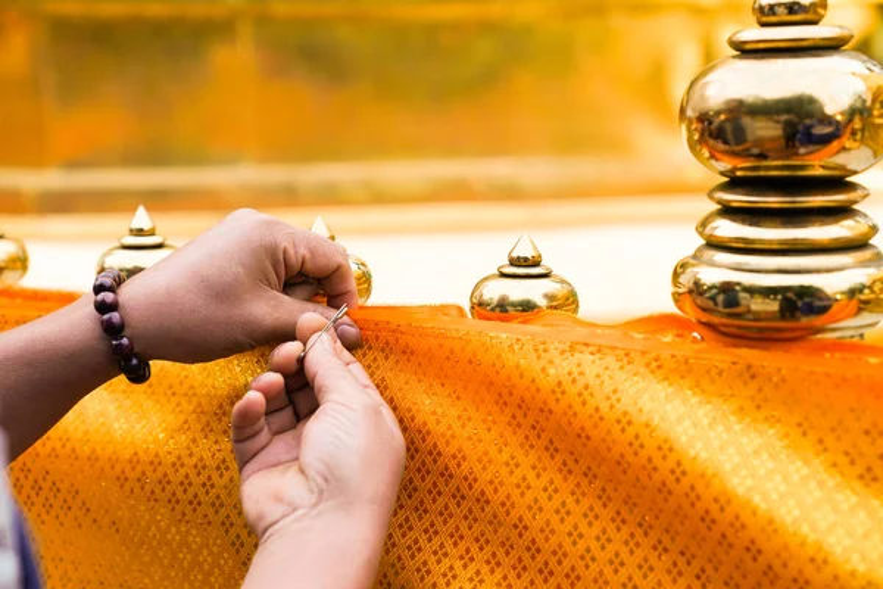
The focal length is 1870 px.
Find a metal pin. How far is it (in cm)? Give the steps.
Position in the image: (324, 330)
Edge pixels: (298, 360), (346, 307)
Size in pixels = √((346 − 298)² + (360 − 307)²) = 72 px
Physical size ≈ 4.3 cm
Depth = focal length × physical size / size in pixels = 1870 × 4.3 / 72 = 111.7 cm
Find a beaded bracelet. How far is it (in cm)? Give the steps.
Position in the image: (118, 327)
Edge pixels: (100, 274), (137, 383)
Size in pixels = √((137 − 100)² + (383 − 274)²) = 115 px
Physical size ≈ 6.9 cm
Depth = focal length × physical size / size in pixels = 1870 × 6.9 / 115 = 112.2 cm
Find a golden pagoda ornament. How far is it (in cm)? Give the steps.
Position in the image: (523, 287)
Edge pixels: (470, 296), (570, 283)
Size in pixels = √((570 − 470)² + (296 − 283)²) = 101 px
Physical size ≈ 6.1 cm
Depth = focal length × physical size / size in pixels = 1870 × 6.1 / 101 = 112.9 cm
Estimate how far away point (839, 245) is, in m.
0.990
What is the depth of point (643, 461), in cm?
99.9
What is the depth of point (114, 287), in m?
1.125
